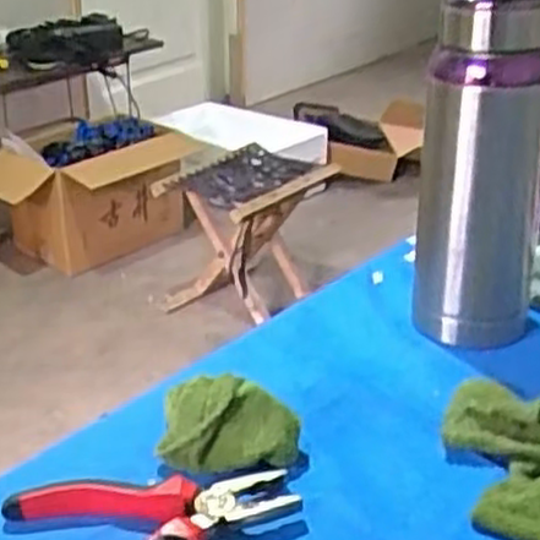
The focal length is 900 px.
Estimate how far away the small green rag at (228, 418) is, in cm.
52.3
